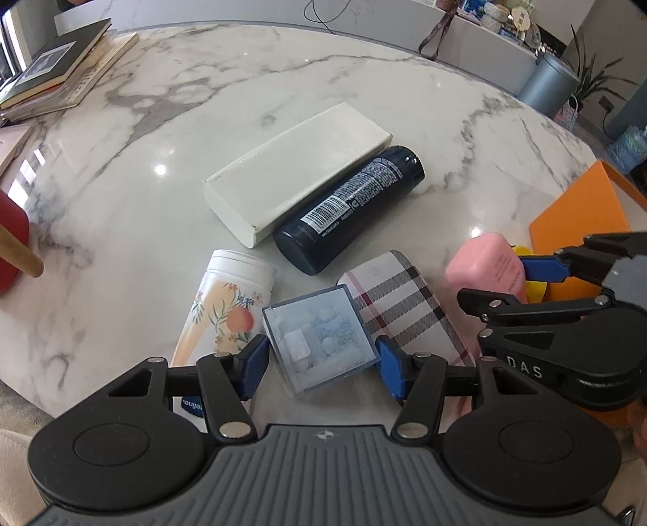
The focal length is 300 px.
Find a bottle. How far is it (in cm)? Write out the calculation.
Position in the image: (324, 227)
Edge pixels: (333, 186), (367, 225)
Apparent size = √((367 - 333)² + (225 - 186)²) = 52 px
True size ≈ 3.5 cm
Depth = focal length · true size / apparent size = 300 · 3.5 / 52 = 20.2 cm
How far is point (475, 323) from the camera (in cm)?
20.7
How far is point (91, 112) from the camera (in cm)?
24.6
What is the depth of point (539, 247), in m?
0.241
